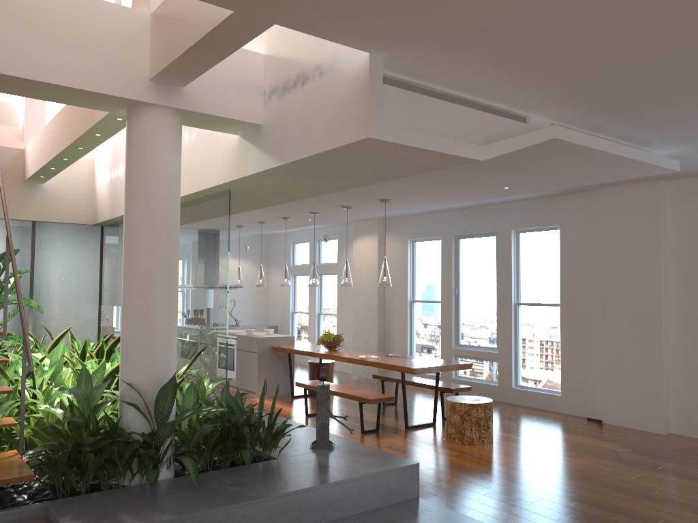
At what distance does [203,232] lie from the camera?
200 inches

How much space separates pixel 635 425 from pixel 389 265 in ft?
15.3

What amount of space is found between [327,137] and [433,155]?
0.63 metres

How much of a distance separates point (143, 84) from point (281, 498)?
249 cm

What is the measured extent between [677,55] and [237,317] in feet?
35.6

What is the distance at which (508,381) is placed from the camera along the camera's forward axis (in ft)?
26.7

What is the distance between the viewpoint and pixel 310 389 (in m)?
7.00

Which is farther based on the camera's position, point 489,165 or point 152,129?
point 489,165

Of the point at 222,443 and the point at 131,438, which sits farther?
the point at 222,443

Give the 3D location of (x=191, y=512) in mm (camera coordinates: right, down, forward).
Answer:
(-785, 1249, 3006)

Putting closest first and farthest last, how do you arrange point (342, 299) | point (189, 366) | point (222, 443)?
1. point (222, 443)
2. point (189, 366)
3. point (342, 299)

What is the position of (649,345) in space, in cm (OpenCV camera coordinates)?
(324, 91, 652)

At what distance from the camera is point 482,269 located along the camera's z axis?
866 centimetres

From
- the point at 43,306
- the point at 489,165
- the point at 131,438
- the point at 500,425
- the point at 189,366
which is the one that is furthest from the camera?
the point at 43,306

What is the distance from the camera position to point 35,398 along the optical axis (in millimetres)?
4379

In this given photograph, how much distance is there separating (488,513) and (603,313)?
3.69 m

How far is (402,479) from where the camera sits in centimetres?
382

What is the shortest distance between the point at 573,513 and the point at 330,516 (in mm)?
1721

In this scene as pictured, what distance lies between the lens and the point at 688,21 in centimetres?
273

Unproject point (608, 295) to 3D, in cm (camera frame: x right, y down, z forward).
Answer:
(297, 39, 692)

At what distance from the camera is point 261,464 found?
3.84 m

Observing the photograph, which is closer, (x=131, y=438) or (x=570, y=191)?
(x=131, y=438)

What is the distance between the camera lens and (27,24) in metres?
3.18
